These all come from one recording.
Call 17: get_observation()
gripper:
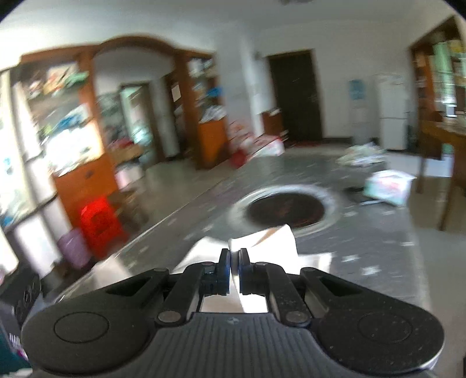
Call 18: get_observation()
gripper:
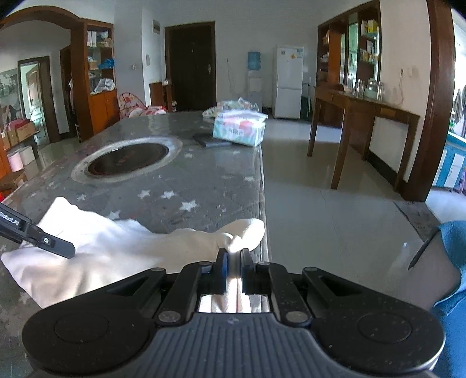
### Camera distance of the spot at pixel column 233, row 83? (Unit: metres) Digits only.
4.0

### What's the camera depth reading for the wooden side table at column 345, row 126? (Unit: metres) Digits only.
1.4

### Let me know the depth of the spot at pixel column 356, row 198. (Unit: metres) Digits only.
1.6

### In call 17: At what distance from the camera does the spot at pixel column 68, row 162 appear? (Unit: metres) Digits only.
1.8

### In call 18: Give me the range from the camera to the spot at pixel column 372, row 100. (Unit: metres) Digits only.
1.4

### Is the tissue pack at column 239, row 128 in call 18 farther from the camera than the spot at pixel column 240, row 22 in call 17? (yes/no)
No.

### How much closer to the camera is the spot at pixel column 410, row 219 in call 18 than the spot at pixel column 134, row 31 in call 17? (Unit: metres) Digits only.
0.7

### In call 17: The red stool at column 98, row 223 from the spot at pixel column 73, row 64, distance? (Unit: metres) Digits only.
1.8

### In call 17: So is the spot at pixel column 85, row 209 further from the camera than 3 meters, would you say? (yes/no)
No.

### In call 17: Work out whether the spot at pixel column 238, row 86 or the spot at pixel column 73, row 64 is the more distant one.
spot at pixel column 238, row 86

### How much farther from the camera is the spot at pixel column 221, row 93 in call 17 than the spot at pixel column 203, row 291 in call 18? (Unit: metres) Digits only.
3.7

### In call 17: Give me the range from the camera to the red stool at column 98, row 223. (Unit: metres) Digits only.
1.7

